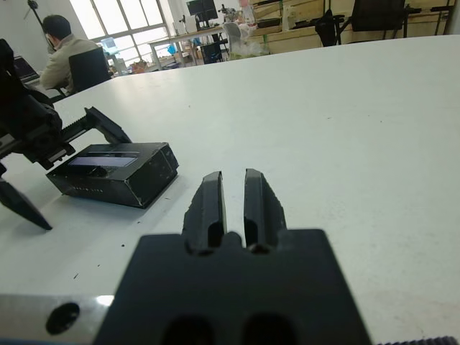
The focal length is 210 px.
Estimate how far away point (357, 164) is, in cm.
16.5
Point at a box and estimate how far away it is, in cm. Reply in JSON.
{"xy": [123, 174], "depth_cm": 16.5}
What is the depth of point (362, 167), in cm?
16.1
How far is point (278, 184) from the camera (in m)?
0.17
